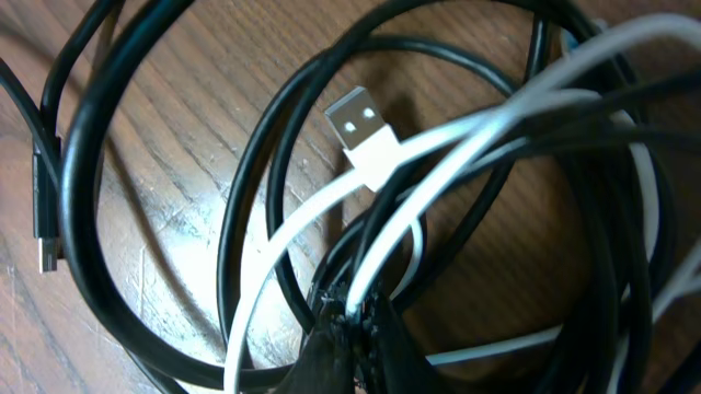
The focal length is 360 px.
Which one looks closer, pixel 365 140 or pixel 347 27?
pixel 365 140

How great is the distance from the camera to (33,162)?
0.123m

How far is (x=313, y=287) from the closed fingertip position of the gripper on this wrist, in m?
0.022

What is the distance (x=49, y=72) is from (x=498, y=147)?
149mm

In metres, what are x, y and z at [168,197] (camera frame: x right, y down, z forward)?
(-0.062, 0.001, 0.122)

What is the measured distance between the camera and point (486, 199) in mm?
107

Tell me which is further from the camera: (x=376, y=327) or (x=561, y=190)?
(x=561, y=190)

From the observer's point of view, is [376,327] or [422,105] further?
[422,105]

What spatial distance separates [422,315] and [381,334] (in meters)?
0.046

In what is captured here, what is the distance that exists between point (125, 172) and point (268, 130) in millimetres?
55

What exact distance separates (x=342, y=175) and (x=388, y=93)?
1.24 inches

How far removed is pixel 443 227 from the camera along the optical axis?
0.366 feet

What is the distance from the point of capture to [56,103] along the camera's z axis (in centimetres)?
12.4

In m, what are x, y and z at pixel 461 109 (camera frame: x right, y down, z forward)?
(0.035, -0.027, 0.110)

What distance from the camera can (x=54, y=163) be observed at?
121 millimetres

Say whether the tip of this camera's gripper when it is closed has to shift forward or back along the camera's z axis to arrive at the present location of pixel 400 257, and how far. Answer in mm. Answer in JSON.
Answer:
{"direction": "forward", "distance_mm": 18}

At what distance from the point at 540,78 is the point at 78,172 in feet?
0.405

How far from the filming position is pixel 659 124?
104mm

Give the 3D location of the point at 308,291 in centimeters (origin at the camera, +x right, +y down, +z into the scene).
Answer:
(-1.3, 3.2, 11.7)

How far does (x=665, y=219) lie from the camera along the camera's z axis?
0.099 meters

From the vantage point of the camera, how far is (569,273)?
4.25 inches

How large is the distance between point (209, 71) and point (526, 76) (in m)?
0.101

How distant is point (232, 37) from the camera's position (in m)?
0.118

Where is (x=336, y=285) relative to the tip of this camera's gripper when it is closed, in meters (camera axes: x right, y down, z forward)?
(-0.003, -0.008, 0.012)

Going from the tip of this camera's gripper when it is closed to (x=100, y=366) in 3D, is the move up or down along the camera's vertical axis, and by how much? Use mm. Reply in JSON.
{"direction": "down", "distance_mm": 26}
